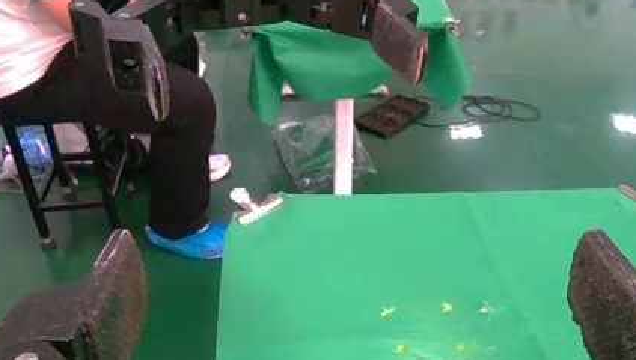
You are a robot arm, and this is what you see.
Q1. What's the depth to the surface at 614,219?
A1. Estimated at 88.9 centimetres.

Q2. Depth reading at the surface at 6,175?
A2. Approximately 231.6 centimetres.

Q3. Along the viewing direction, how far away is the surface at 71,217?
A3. I'd estimate 215.3 centimetres.

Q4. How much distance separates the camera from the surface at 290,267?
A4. 80.0 centimetres.

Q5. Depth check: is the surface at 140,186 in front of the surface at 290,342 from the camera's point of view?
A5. No.

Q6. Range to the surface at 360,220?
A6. Estimated at 88.5 centimetres.

